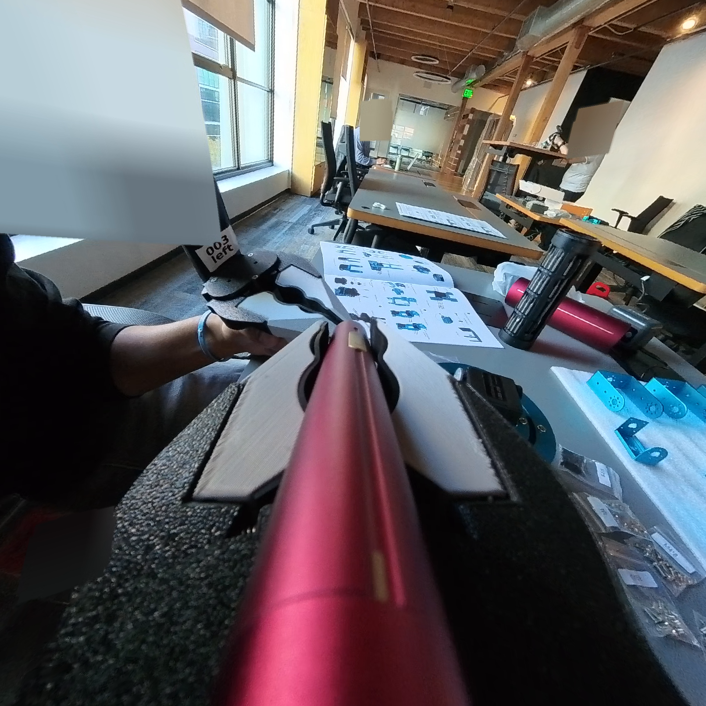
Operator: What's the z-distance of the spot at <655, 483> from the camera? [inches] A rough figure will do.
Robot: about 12 in
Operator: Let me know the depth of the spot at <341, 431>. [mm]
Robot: about 61 mm
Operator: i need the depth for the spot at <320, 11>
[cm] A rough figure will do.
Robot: about 341 cm
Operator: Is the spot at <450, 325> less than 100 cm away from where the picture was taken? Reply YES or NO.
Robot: YES
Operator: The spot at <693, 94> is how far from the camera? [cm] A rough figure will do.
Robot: about 415 cm
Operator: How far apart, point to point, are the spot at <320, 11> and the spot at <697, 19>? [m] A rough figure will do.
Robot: about 5.06 m
